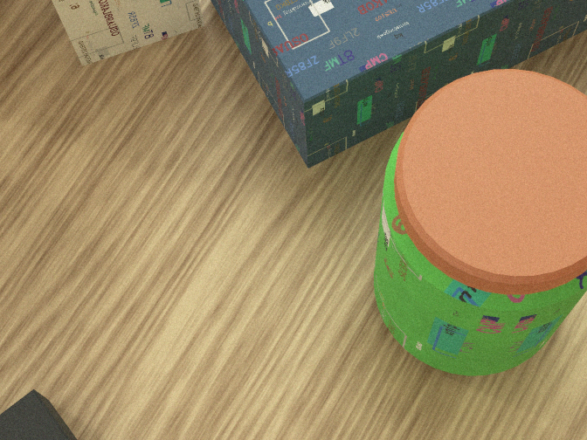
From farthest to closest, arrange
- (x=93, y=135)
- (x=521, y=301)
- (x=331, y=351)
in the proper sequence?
1. (x=93, y=135)
2. (x=331, y=351)
3. (x=521, y=301)

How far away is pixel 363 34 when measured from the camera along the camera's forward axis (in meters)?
0.412

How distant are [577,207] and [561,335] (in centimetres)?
12.6

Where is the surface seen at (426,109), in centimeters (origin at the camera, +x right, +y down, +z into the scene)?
(4.2, -3.5, 33.4)

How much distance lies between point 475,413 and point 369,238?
0.280 ft

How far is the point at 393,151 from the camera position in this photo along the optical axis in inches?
13.81

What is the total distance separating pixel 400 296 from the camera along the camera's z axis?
0.376 meters

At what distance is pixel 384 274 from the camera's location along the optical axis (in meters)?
0.386

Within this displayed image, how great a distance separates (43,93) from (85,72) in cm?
2.1

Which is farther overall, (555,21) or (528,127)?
(555,21)

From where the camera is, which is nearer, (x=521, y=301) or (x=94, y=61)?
(x=521, y=301)

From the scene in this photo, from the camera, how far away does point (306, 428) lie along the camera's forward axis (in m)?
0.424

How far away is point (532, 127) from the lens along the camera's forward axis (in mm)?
331

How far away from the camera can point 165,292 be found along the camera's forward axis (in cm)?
44.6

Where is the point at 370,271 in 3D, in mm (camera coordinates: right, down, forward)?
(33, 22, 446)

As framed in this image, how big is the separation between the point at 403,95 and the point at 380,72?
34mm

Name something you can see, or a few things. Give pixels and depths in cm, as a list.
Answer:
- jar (496, 218): 32.1 cm

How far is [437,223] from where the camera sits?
321 mm
